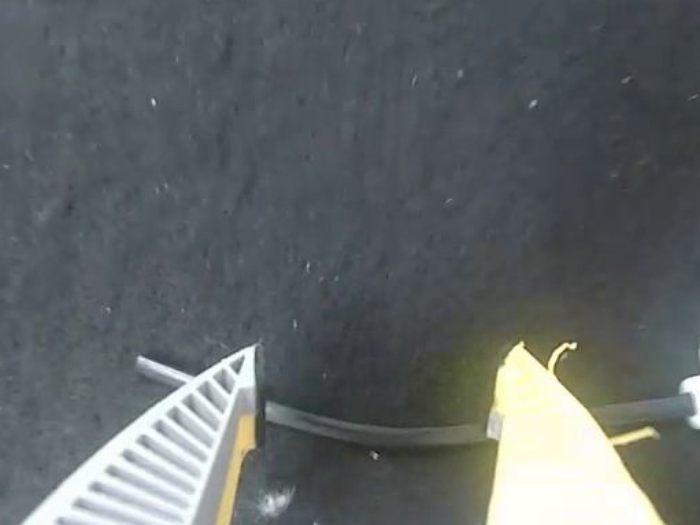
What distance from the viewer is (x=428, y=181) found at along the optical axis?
0.155m

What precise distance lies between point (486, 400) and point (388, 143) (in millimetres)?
67

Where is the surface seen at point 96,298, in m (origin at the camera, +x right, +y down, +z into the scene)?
(-0.060, 0.008, 0.146)

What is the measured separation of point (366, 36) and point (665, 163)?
8.1 centimetres

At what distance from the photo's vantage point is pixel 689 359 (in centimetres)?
15.5

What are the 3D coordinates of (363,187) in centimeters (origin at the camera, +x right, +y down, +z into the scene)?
(0.3, -1.8, 15.3)

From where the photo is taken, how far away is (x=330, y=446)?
0.146 metres

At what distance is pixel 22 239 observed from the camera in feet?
0.479

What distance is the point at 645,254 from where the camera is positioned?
0.517 feet

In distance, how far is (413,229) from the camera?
0.503ft

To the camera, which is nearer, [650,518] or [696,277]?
[650,518]

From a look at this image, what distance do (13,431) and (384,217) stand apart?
0.101 meters

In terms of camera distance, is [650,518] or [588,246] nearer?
[650,518]

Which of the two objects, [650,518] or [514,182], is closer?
[650,518]

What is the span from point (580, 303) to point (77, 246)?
0.401ft

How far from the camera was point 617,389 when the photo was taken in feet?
0.504

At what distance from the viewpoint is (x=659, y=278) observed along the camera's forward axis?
0.157 m

